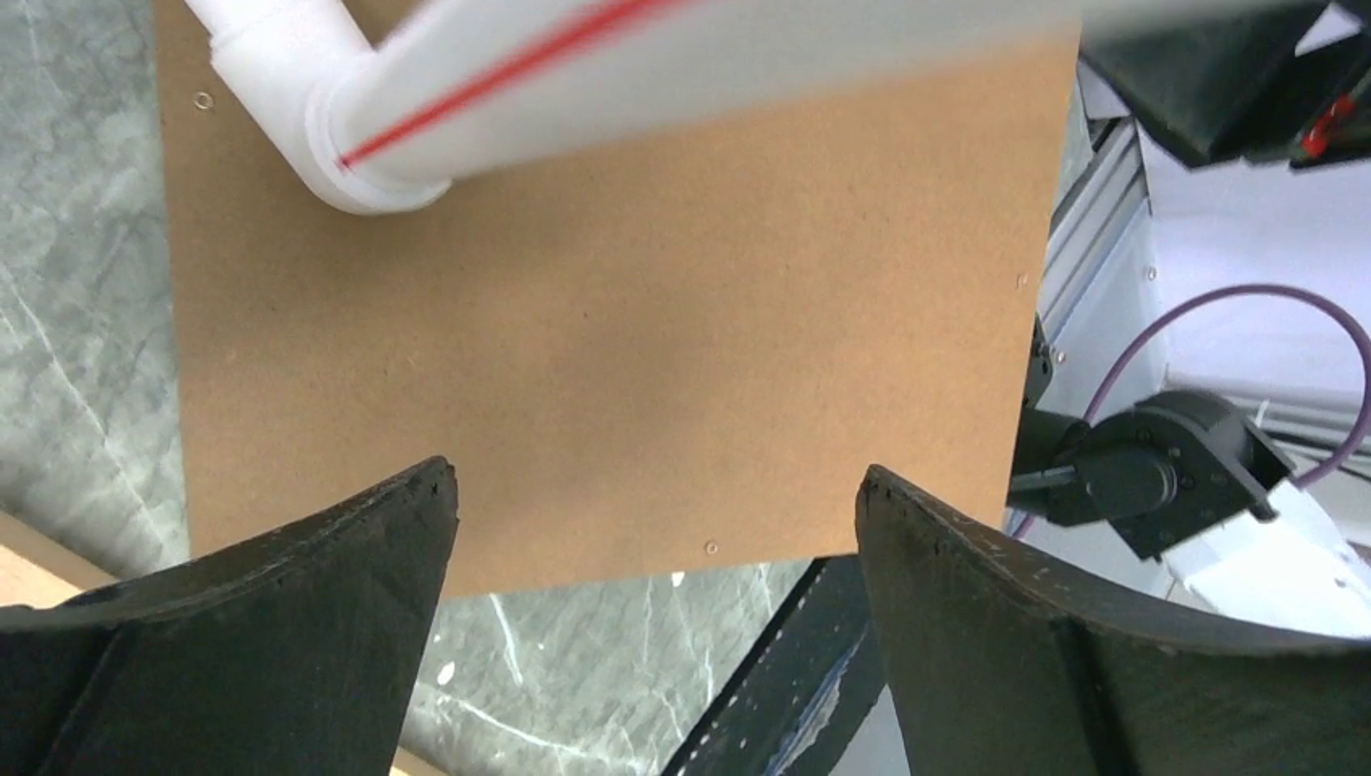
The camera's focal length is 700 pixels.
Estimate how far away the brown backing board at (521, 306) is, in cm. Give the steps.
Real size: about 29.4 cm
Endpoints: (174, 290), (1030, 331)
Size in pixels = sqrt((1030 - 174)^2 + (331 - 290)^2) = 857 px
Distance from the camera = focal length * real size / size in pixels = 700 * 29.4 / 857 = 24.0 cm
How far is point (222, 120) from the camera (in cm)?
18.4
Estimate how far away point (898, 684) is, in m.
0.118
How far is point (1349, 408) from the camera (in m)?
0.573
